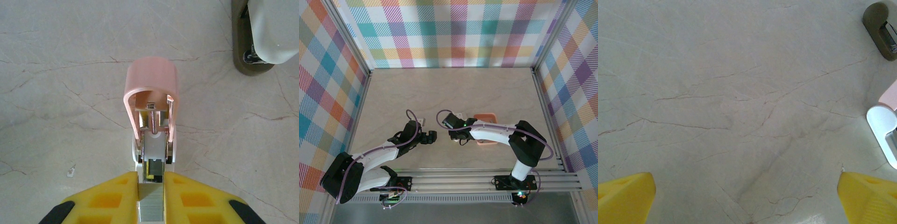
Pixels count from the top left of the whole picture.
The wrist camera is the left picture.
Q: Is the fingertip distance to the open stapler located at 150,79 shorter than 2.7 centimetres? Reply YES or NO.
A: NO
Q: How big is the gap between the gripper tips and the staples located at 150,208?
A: It measures 1.9 centimetres.
